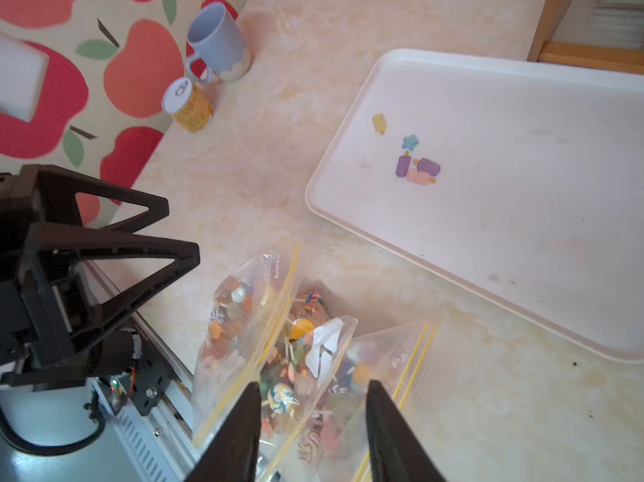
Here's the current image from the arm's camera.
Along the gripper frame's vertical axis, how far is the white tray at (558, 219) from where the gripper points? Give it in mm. It's 24mm down in the gripper's frame.
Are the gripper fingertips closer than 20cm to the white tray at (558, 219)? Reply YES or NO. NO
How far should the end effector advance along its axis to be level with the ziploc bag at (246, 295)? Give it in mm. 184mm in the pointing direction.
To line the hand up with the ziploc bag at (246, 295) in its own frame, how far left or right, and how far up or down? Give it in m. It's 0.072m to the left and 0.099m down in the gripper's frame.
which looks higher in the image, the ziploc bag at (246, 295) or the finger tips The ziploc bag at (246, 295) is higher in the image.
